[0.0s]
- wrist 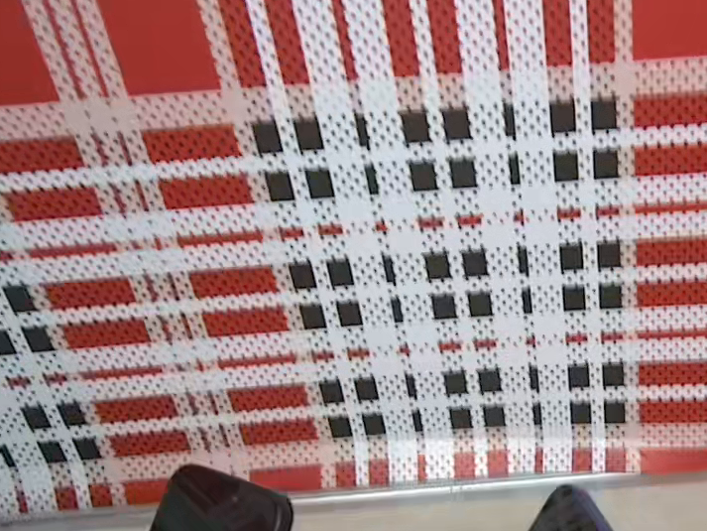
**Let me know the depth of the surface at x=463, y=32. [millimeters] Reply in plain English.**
Maybe 496 mm.

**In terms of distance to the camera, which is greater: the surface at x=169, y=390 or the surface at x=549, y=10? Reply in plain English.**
The surface at x=169, y=390 lies farther out.

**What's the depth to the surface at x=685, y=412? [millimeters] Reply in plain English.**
517 mm, roughly.

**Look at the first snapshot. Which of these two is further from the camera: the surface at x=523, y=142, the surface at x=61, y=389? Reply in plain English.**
I think the surface at x=61, y=389.

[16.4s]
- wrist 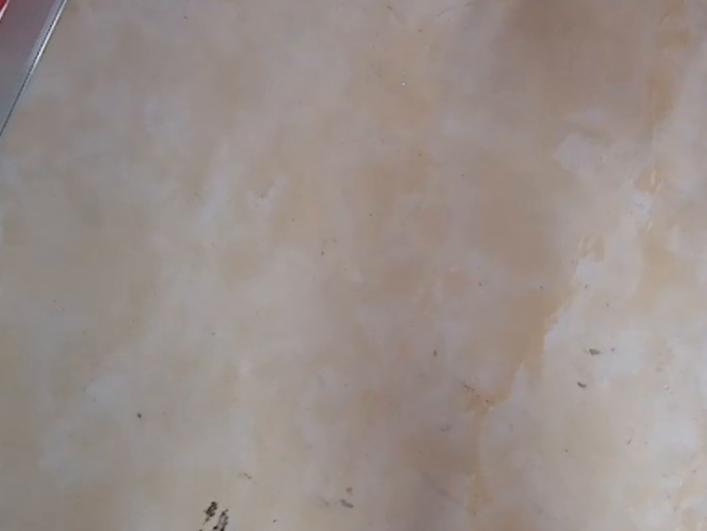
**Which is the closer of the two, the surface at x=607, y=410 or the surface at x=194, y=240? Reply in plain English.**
The surface at x=607, y=410 is closest.

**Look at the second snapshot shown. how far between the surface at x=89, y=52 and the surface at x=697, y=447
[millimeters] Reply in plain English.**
It comes to 261 mm.

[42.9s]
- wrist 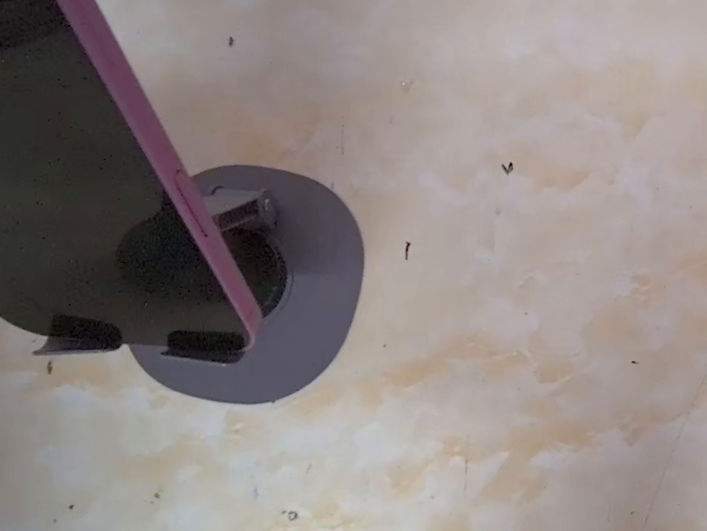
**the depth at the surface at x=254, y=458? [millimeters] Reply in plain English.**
Somewhere near 247 mm.

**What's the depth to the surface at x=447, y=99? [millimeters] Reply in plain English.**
273 mm.

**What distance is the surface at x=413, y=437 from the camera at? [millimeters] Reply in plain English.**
Roughly 233 mm from the viewpoint.

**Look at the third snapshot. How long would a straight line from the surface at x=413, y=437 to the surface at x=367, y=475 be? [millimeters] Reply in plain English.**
Around 20 mm, point to point.

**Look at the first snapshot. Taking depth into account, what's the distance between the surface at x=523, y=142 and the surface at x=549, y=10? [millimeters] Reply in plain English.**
Estimated: 86 mm.

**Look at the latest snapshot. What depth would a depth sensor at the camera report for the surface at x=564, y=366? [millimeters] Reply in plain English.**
About 225 mm from the camera.

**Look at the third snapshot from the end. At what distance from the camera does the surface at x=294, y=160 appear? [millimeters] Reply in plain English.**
561 mm, roughly.

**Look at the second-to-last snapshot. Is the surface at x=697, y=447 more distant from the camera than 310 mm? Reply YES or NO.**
NO

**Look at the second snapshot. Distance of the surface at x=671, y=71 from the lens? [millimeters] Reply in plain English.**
216 mm or so.

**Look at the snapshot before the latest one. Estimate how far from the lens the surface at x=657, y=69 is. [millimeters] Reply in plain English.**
Depth: 218 mm.

